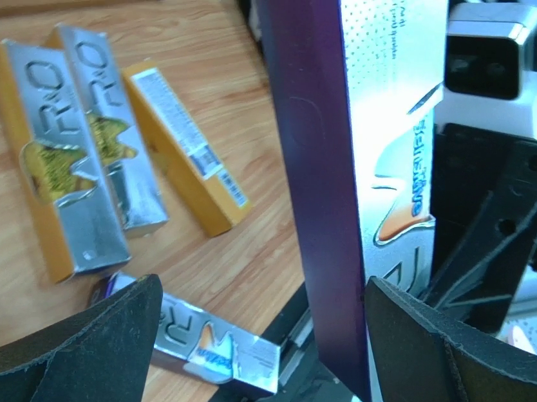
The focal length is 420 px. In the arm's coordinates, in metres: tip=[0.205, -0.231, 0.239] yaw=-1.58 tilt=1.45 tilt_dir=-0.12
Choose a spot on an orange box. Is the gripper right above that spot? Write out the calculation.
Orange box: pixel (209, 190)
Going straight down, the gripper lands at: (41, 379)
Gap right in the image ~ 0.095 m
Gap up in the image ~ 0.191 m
Image right, in the arm's axes = (cos(yaw), sin(yaw)) = (cos(-1.58), sin(-1.58)) = (-0.009, -1.000)
Image up, in the arm's axes = (-sin(yaw), cos(yaw)) = (1.000, -0.009)
Move = gap right * image right + gap up * image up = 0.095 * (-0.009, -1.000) + 0.191 * (1.000, -0.009) = (0.190, -0.097) m
Target = tip + move = (0.205, -0.231) + (0.190, -0.097) = (0.395, -0.328) m
Distance to move = sqrt(0.190**2 + (-0.097)**2) = 0.213 m
Lined up (within 0.02 m)? 0.213 >= 0.02, so no
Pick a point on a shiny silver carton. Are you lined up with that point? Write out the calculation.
Shiny silver carton: pixel (83, 44)
Going straight down, the gripper lands at: (41, 379)
Gap right in the image ~ -0.056 m, after correcting for the viewing angle (in raw pixels, the point is right of the landing spot)
Gap up in the image ~ 0.266 m
Image right, in the arm's axes = (cos(yaw), sin(yaw)) = (cos(-1.58), sin(-1.58)) = (-0.009, -1.000)
Image up, in the arm's axes = (-sin(yaw), cos(yaw)) = (1.000, -0.009)
Move = gap right * image right + gap up * image up = -0.056 * (-0.009, -1.000) + 0.266 * (1.000, -0.009) = (0.267, 0.054) m
Target = tip + move = (0.205, -0.231) + (0.267, 0.054) = (0.472, -0.177) m
Distance to move = sqrt(0.267**2 + 0.054**2) = 0.272 m
Lined up (within 0.02 m)? 0.272 >= 0.02, so no
